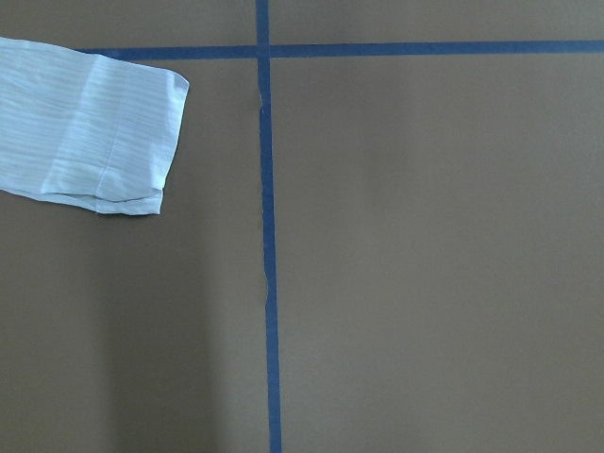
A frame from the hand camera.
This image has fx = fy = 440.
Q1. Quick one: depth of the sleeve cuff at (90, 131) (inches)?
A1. The distance between the camera and the sleeve cuff at (90, 131) comes out to 13.6in.

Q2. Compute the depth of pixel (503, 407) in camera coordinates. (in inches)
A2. Relative to the camera, pixel (503, 407) sits at a depth of 14.4in.

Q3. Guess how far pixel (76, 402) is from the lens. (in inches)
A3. Pixel (76, 402) appears at a camera distance of 13.9in.

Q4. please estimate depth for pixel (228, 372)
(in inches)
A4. The distance between the camera and pixel (228, 372) comes out to 14.2in.

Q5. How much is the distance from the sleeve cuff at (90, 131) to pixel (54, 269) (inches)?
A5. The sleeve cuff at (90, 131) and pixel (54, 269) are 4.5in apart.

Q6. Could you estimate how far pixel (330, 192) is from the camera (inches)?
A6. Pixel (330, 192) appears at a camera distance of 14.1in.

